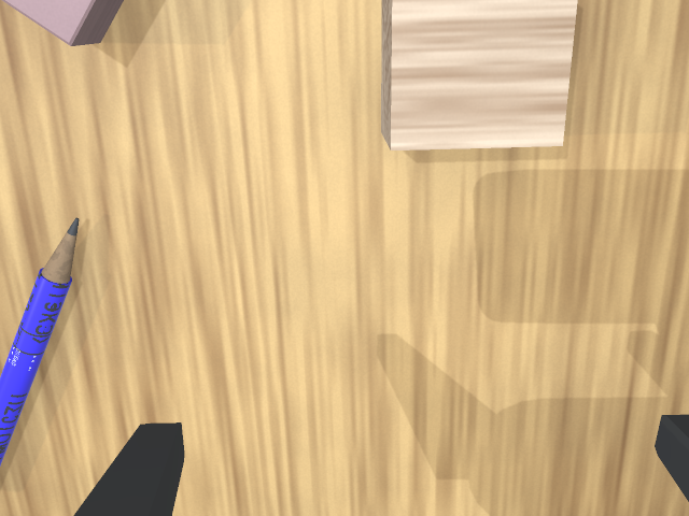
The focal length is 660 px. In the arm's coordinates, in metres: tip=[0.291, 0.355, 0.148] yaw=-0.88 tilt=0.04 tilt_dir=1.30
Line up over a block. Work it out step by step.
Block: at (475, 73)
Spot straight below the gripper: (368, 209)
Offset right in the image: about 0.026 m
Offset up in the image: about 0.047 m
Image right, in the arm's axes = (cos(yaw), sin(yaw)) = (cos(-0.88), sin(-0.88)) = (0.637, -0.771)
Image up, in the arm's axes = (-sin(yaw), cos(yaw)) = (0.771, 0.637)
Move = offset right * image right + offset up * image up = 0.026 * (0.637, -0.771) + 0.047 * (0.771, 0.637) = (0.053, 0.010) m
Target = tip + move = (0.291, 0.355) + (0.053, 0.010) = (0.344, 0.365) m
Length of the move = sqrt(0.053^2 + 0.010^2) = 0.054 m
Lined up before moving (within 0.02 m)? 0.054 >= 0.02, so no
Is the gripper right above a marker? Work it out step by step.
Marker: at (19, 370)
Spot straight below the gripper: (368, 209)
Offset right in the image: about -0.123 m
Offset up in the image: about -0.056 m
Image right, in the arm's axes = (cos(yaw), sin(yaw)) = (cos(-0.88), sin(-0.88)) = (0.637, -0.771)
Image up, in the arm's axes = (-sin(yaw), cos(yaw)) = (0.771, 0.637)
Move = offset right * image right + offset up * image up = -0.123 * (0.637, -0.771) + (-0.056) * (0.771, 0.637) = (-0.122, 0.059) m
Target = tip + move = (0.291, 0.355) + (-0.122, 0.059) = (0.169, 0.414) m
Length of the move = sqrt((-0.122)^2 + 0.059^2) = 0.136 m
Lined up (within 0.02 m)? 0.136 >= 0.02, so no
